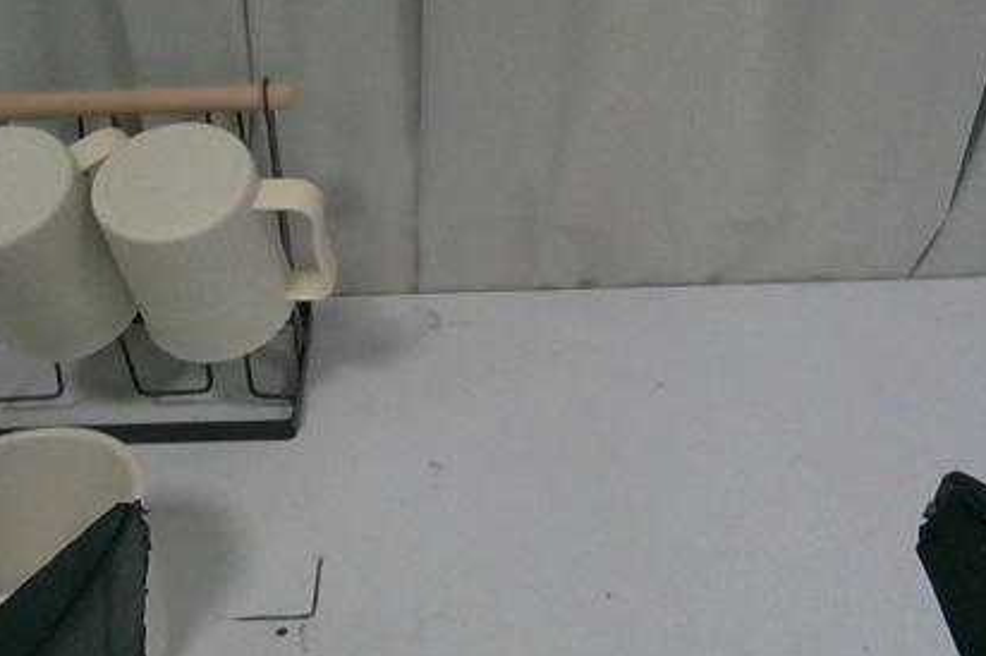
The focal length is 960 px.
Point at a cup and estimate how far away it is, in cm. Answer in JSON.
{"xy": [183, 199], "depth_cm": 42.6}
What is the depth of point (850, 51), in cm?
53.8
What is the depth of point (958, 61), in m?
0.538
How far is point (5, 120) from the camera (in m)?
0.492
